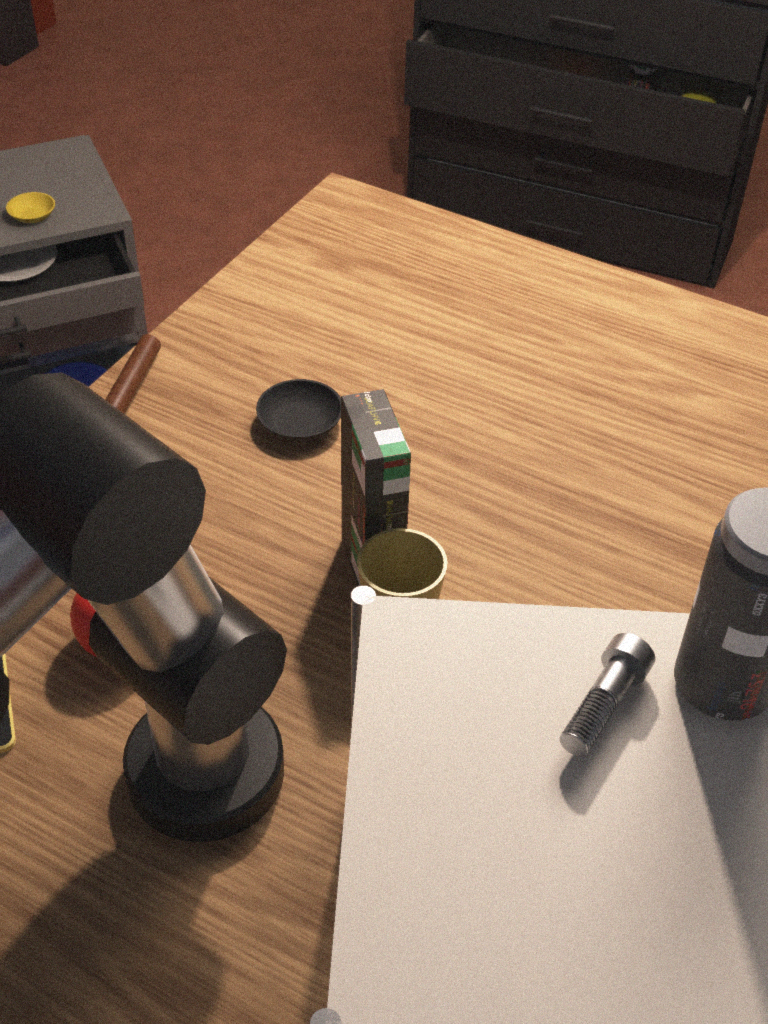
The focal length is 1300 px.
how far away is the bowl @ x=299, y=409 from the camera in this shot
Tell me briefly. The camera is 4.6 feet from the bowl @ x=299, y=409.
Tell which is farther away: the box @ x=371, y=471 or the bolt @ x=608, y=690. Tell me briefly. The box lies farther out.
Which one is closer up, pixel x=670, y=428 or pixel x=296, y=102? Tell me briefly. Should be pixel x=670, y=428.
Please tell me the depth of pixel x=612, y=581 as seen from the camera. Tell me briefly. Maybe 4.1 feet.
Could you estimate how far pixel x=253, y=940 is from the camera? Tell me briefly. Its depth is about 3.2 feet.
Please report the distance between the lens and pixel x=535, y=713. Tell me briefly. 2.7 feet.
